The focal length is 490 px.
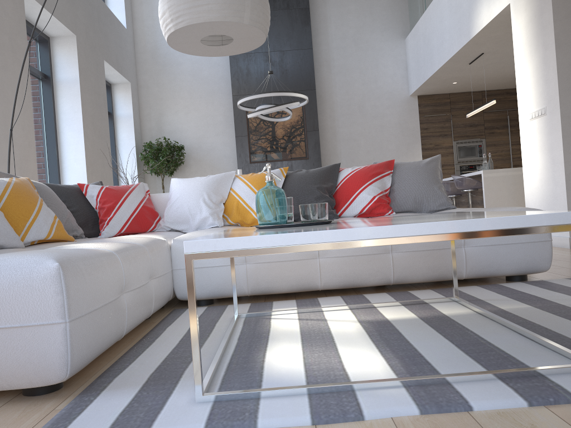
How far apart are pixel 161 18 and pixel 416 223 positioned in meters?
1.89

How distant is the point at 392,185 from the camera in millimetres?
3530

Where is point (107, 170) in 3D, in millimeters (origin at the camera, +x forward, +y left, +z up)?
(7170, 2583, 635)

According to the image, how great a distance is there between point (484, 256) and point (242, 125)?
659 cm

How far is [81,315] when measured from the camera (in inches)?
59.2

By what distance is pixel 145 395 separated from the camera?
4.62 feet

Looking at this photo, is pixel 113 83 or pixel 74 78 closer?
pixel 74 78

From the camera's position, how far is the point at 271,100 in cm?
883

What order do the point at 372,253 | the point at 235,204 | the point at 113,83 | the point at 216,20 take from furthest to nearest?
the point at 113,83, the point at 235,204, the point at 372,253, the point at 216,20

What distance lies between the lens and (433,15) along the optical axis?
750cm

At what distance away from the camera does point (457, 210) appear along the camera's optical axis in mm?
3278

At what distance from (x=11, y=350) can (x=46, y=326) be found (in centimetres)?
12

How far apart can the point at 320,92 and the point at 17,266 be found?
26.9 feet

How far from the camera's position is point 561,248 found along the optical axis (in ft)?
14.6

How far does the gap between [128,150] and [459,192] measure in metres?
5.55

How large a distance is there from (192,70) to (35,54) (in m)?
3.30

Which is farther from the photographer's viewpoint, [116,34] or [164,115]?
[164,115]

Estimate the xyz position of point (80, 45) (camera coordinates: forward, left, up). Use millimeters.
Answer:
(6499, 2701, 2217)

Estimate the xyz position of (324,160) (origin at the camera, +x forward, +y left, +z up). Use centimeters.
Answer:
(916, -73, 100)

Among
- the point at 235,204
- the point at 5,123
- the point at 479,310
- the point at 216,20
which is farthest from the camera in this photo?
the point at 5,123

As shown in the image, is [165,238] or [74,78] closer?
[165,238]

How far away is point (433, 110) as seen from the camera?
9.18 m

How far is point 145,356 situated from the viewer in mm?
1815
